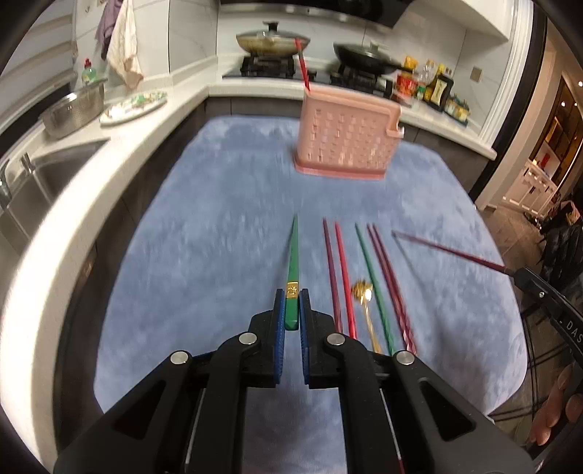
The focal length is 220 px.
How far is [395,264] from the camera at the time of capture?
29.5 centimetres

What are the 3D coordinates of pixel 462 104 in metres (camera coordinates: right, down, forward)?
(0.938, -0.727, 0.798)

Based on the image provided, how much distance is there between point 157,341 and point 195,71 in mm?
986

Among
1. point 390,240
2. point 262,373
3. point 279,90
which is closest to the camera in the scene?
point 262,373

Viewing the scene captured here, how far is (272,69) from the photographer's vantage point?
0.749 meters

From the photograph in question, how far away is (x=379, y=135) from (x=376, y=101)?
0.076 metres

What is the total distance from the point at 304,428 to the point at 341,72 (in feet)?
4.050

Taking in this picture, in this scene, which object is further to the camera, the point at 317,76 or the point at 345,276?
the point at 317,76

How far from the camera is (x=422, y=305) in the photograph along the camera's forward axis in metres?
0.258

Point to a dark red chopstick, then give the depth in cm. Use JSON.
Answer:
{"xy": [448, 252], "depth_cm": 32.3}

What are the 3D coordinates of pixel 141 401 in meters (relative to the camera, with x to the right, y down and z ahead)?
(-0.042, 0.046, 0.039)

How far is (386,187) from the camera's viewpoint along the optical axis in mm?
404

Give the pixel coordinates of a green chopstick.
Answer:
(293,255)

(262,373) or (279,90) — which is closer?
(262,373)

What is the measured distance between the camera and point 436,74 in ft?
2.582

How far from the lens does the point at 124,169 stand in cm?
28.0

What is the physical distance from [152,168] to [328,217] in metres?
0.373

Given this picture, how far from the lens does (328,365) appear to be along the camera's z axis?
65mm

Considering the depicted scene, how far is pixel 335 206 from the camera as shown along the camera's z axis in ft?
1.151
